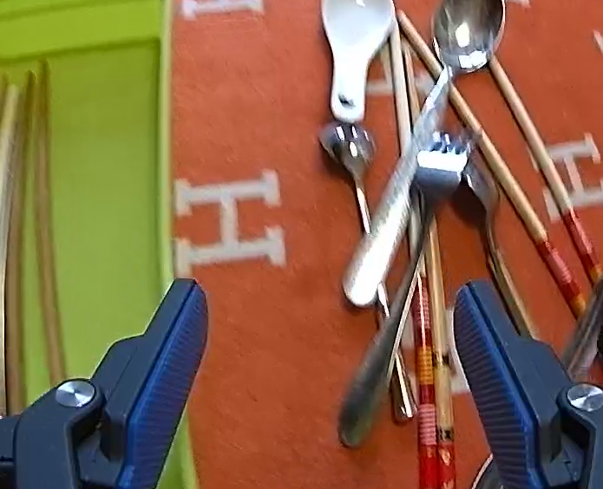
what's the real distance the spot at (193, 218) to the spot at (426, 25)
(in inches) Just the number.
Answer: 6.8
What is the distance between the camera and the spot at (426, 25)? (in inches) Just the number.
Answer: 11.0
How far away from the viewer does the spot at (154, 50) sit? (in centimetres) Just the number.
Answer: 25.9
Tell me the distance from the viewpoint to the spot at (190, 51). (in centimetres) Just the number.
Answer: 26.2
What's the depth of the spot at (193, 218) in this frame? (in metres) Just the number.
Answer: 0.227
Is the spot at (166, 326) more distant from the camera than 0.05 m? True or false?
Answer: true
